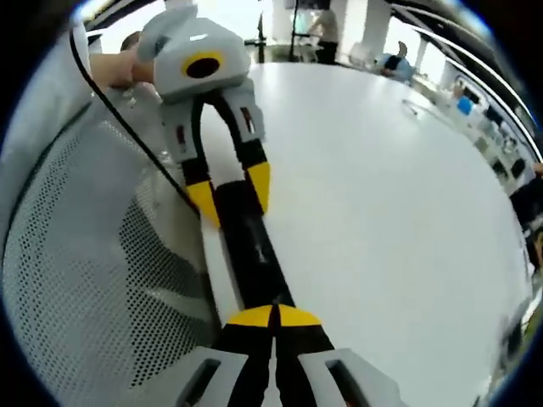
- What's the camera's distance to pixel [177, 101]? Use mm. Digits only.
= 116
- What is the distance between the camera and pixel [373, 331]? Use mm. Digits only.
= 119
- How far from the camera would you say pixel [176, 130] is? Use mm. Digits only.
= 126
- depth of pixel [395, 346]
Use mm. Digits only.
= 108
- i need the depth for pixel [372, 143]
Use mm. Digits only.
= 247
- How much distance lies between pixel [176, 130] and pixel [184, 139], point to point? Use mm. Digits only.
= 13
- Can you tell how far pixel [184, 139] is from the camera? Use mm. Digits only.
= 131
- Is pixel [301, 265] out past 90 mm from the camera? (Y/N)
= Y
